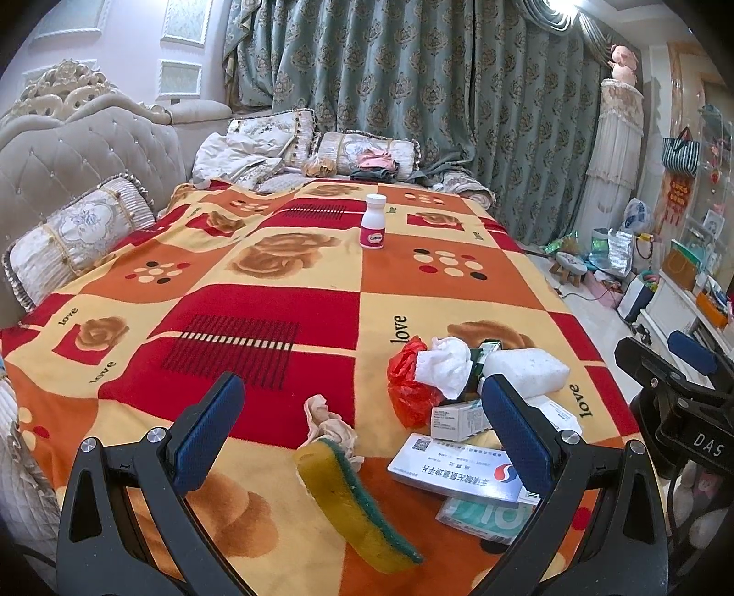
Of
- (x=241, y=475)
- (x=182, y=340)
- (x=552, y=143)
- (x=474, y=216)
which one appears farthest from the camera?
(x=552, y=143)

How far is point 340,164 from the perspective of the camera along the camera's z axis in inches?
61.30

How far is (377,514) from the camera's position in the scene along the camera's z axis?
0.124 m

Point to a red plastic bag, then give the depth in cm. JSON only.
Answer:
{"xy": [406, 385], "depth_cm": 23.9}

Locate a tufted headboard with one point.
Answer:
(69, 151)

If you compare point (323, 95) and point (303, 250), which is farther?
point (323, 95)

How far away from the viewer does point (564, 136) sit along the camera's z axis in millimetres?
1611

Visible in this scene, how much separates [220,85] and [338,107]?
3.453ft

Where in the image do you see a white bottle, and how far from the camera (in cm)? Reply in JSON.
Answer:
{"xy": [374, 221], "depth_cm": 54.8}

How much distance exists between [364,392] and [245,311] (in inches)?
8.12

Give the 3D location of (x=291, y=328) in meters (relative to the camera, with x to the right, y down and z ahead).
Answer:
(-0.093, 0.037, 0.357)

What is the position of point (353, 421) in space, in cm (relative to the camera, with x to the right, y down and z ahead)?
(-1.0, 11.7, 25.6)

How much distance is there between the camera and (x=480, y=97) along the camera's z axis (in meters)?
1.545

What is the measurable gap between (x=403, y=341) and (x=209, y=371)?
0.240 metres

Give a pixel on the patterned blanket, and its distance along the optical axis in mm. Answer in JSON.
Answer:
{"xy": [275, 298], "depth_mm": 405}

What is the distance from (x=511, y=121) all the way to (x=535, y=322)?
6.738 ft

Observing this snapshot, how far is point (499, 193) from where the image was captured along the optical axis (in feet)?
6.488

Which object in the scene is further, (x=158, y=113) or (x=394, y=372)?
(x=158, y=113)

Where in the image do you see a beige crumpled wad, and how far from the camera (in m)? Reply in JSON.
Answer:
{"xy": [328, 423], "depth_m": 0.216}

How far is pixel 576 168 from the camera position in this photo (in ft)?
5.695

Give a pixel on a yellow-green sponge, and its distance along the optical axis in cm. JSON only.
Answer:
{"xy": [353, 494], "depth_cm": 12.4}

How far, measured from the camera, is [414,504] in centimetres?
18.9

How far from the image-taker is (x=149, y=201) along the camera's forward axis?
2.787 feet
